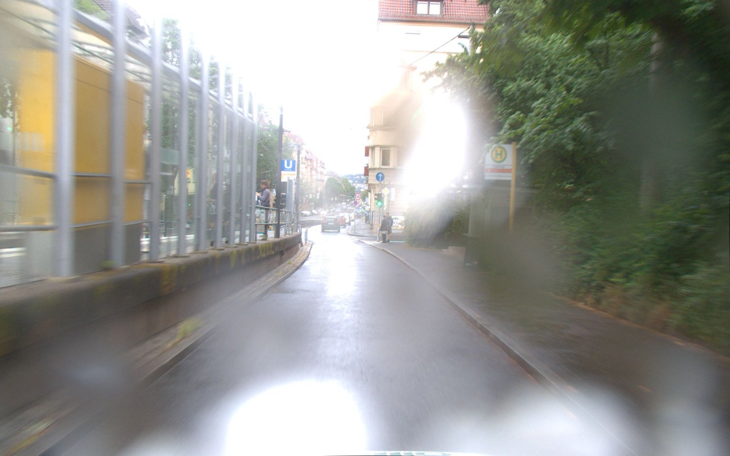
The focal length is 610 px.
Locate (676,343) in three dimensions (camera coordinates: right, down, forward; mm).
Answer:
(3725, 1388, 7475)

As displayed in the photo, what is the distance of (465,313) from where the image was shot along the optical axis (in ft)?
34.0

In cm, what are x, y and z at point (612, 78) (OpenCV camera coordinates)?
(643, -369, 1636)

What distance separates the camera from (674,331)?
8.14 metres

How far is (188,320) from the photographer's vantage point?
768 cm

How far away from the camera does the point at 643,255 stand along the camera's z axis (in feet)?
30.5

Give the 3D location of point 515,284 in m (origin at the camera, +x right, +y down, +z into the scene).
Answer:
(3.53, 1.40, 15.03)

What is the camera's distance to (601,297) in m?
10.6

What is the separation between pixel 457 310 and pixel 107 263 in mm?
6188

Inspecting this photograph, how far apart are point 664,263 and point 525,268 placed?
6.42 m

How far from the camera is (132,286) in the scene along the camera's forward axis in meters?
6.35

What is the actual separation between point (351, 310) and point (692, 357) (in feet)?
17.5

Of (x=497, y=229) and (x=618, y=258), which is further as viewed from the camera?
(x=497, y=229)

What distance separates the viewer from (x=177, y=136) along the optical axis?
8.85 m

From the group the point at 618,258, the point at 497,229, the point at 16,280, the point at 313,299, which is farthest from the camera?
the point at 497,229

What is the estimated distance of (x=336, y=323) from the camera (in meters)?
9.17

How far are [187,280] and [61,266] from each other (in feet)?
10.0

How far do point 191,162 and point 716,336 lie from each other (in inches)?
295

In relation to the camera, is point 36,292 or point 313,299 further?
point 313,299

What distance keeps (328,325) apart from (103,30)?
185 inches

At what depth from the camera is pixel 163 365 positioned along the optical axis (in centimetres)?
611

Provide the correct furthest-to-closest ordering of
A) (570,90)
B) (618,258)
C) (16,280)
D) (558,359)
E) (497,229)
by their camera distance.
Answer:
1. (497,229)
2. (570,90)
3. (618,258)
4. (558,359)
5. (16,280)

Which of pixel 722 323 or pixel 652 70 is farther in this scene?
pixel 652 70
